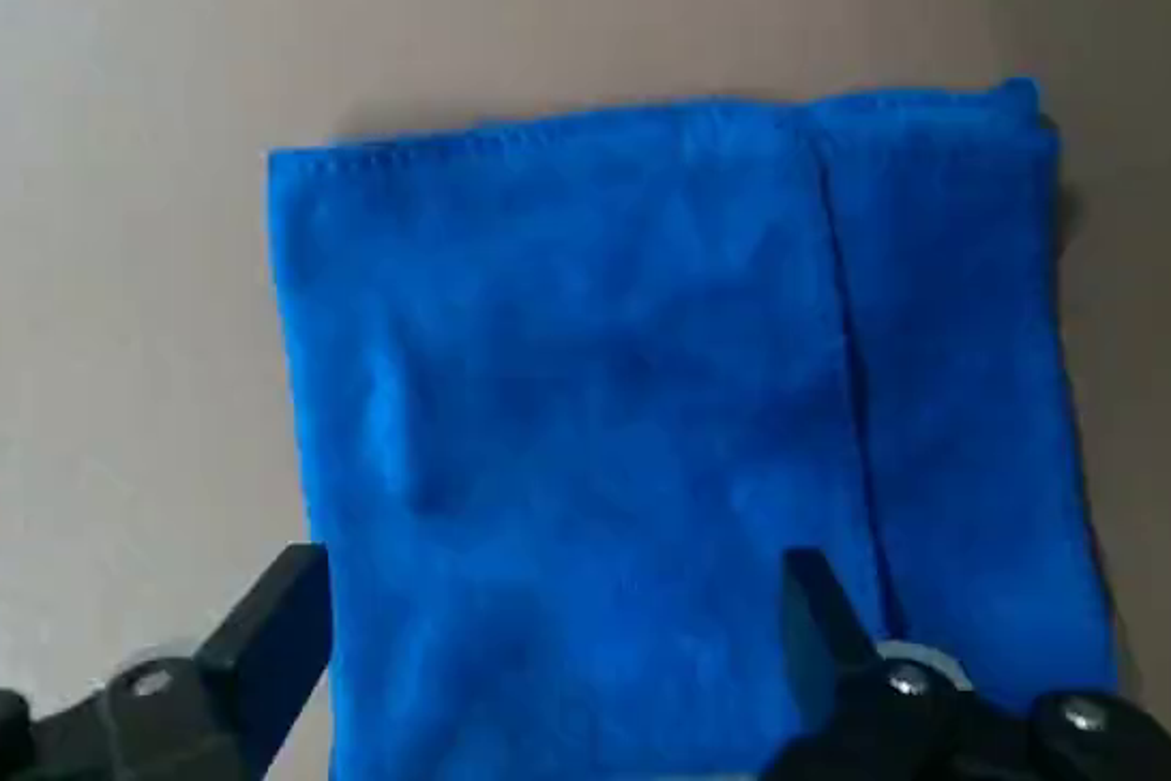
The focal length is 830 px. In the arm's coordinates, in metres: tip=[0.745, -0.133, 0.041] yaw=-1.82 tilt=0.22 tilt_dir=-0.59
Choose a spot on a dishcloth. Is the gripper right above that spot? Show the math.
Dishcloth: at (605, 417)
Going straight down, the gripper lands at: (558, 541)
Offset right in the picture ≈ 0.010 m
Offset up in the picture ≈ 0.025 m
Picture right, in the arm's axes = (cos(yaw), sin(yaw)) = (cos(-1.82), sin(-1.82)) = (-0.247, -0.969)
Picture up, in the arm's axes = (-sin(yaw), cos(yaw)) = (0.969, -0.247)
Move = offset right * picture right + offset up * picture up = 0.010 * (-0.247, -0.969) + 0.025 * (0.969, -0.247) = (0.022, -0.016) m
Target = tip + move = (0.745, -0.133) + (0.022, -0.016) = (0.767, -0.149) m
Length of the move = sqrt(0.022^2 + (-0.016)^2) = 0.027 m
Lined up (within 0.02 m)? 0.027 >= 0.02, so no
